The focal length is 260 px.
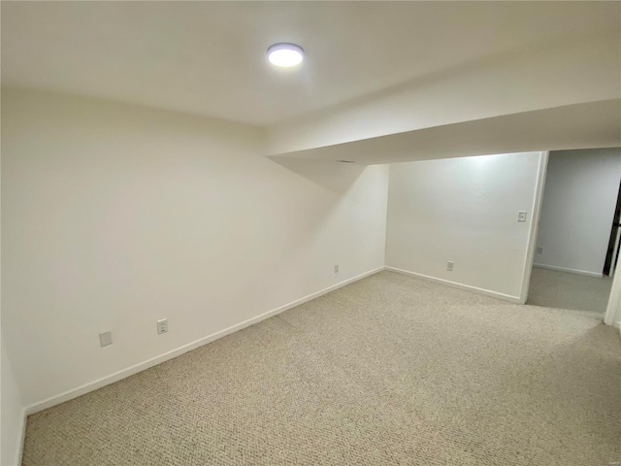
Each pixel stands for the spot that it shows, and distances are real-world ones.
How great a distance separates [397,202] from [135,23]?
4.03m

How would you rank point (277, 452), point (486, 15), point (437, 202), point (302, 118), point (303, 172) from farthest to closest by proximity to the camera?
point (437, 202) > point (303, 172) > point (302, 118) > point (277, 452) > point (486, 15)

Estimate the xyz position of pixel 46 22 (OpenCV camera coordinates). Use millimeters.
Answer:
(-935, -743, 907)

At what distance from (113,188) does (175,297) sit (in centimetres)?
99

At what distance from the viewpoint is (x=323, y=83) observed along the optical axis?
1.43m

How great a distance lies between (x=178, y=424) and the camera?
63.5 inches

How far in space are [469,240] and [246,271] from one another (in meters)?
3.08

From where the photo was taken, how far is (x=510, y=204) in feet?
10.6

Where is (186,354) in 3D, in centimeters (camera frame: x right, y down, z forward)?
(-111, 109, 230)

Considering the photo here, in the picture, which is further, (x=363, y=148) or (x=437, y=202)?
(x=437, y=202)

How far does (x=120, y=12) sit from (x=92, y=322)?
6.37ft

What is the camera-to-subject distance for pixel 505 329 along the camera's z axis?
2.69 metres

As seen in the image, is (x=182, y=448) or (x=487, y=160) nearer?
(x=182, y=448)

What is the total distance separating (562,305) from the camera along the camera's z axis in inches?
128

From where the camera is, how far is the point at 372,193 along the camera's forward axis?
411cm

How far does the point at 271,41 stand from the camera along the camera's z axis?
1039mm

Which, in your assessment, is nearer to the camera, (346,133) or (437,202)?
(346,133)

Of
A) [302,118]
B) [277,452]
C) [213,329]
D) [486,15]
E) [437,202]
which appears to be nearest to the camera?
[486,15]

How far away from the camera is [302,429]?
1577 millimetres

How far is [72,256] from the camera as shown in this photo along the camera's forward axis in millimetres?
1722

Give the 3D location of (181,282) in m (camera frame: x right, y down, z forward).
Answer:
(-1.12, 0.43, 2.24)

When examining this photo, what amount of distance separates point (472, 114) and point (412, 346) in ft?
6.66

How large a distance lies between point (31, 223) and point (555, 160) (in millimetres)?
6777
